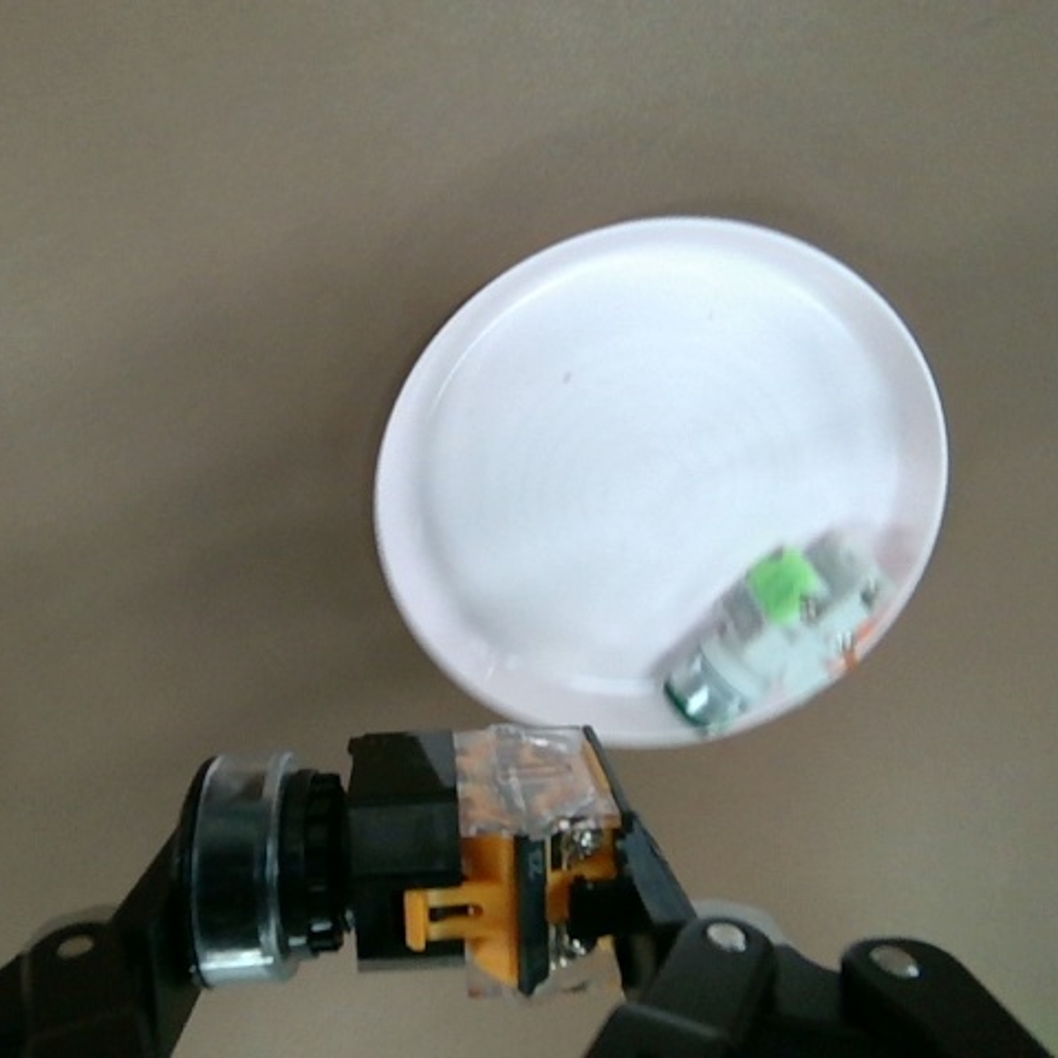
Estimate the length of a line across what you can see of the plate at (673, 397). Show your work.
True size ≈ 18.9 cm
Edge pixels: (378, 482), (944, 482)
Size in the image = 944 − 378 = 566 px
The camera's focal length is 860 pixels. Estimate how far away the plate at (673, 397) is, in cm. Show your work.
Depth = focal length × true size / size in the image = 860 × 18.9 / 566 = 28.7 cm
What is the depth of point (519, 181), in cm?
26.0
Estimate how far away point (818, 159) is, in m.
0.255
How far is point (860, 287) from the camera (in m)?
0.259
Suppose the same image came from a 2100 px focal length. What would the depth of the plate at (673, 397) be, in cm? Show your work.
Depth = focal length × true size / size in the image = 2100 × 18.9 / 566 = 70.1 cm
